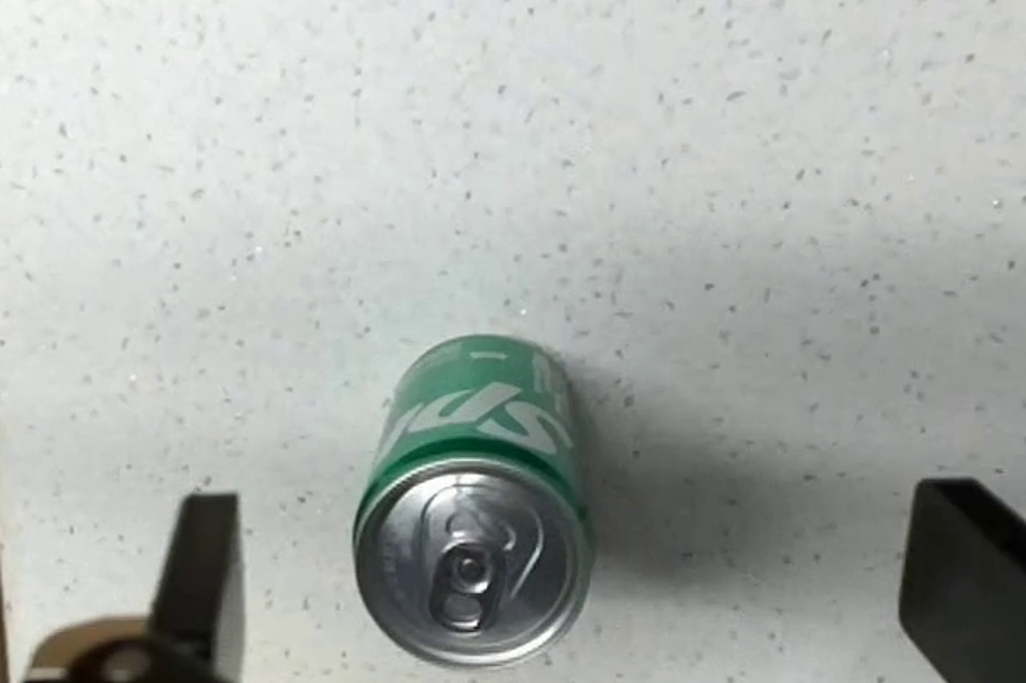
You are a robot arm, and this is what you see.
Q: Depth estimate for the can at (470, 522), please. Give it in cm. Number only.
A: 28.8
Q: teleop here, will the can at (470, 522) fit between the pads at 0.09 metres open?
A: Yes.
